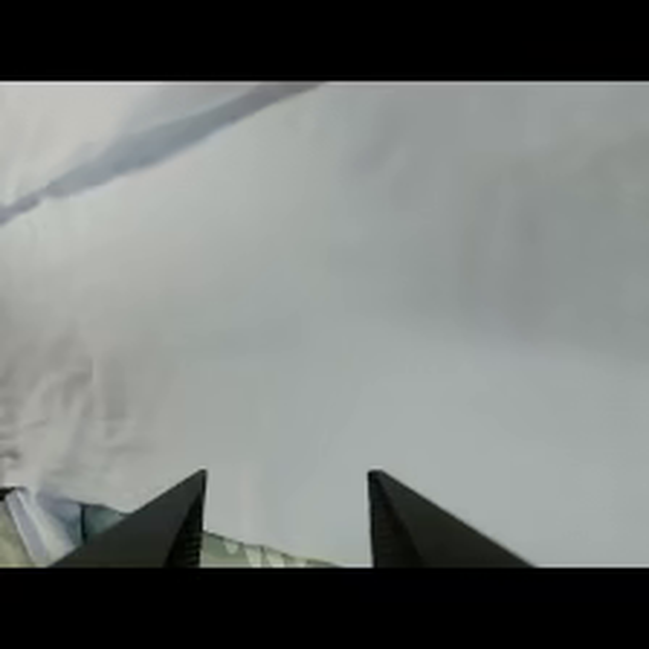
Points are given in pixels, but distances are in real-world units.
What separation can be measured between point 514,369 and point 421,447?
0.052 metres

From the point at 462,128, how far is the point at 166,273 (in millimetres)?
179

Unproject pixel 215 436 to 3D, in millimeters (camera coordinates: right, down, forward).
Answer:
(-34, 39, 345)

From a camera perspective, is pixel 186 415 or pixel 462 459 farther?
pixel 186 415

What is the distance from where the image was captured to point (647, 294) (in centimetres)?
17.6

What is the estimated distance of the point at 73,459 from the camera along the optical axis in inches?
19.31

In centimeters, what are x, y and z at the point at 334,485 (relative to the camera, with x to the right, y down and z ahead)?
(2.3, 5.4, 28.8)

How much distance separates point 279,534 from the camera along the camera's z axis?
32.7 cm

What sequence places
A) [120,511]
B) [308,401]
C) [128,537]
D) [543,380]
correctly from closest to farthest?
[128,537], [543,380], [308,401], [120,511]

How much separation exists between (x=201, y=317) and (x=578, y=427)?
0.603ft

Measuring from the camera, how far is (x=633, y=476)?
0.192m

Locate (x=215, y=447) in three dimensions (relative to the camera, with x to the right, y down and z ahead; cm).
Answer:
(-3.5, 4.6, 34.8)

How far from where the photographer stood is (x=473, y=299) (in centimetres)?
21.3

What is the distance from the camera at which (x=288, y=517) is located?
1.044ft

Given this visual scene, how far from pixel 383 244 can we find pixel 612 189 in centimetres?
7.7

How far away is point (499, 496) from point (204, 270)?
166 mm

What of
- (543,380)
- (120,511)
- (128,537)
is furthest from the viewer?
(120,511)

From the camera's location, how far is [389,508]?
170 millimetres

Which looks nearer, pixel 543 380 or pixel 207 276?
pixel 543 380

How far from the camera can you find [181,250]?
0.322 m

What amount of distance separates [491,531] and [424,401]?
0.051 meters

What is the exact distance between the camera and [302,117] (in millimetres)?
243
